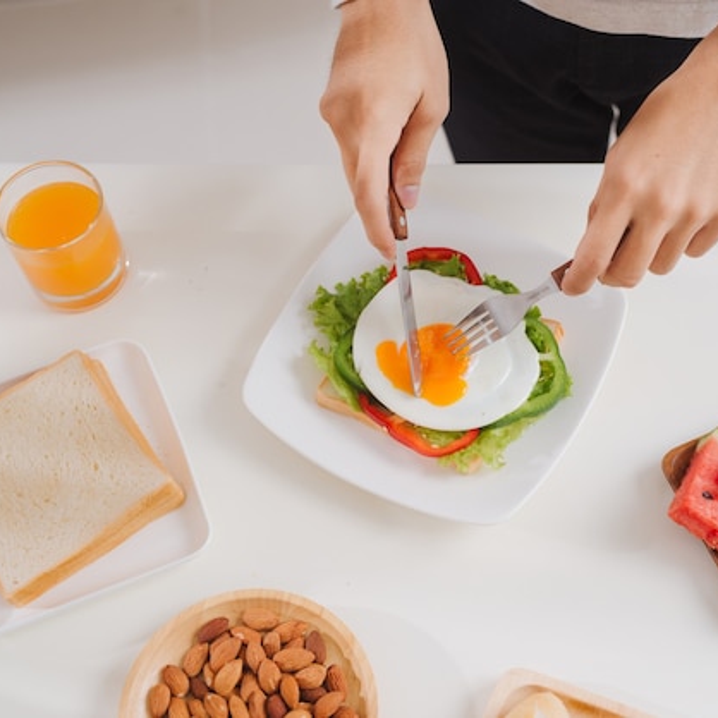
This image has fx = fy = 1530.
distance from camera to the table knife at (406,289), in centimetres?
Looks like 87.2 centimetres.
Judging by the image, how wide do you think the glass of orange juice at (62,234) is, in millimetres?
I'd say 63 millimetres.
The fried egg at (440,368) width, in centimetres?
10.9 centimetres
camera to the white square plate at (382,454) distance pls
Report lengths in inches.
About 35.1 inches from the camera.
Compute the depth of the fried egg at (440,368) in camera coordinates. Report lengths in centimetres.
About 90.0 centimetres from the camera.
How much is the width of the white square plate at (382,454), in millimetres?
221 millimetres or so.
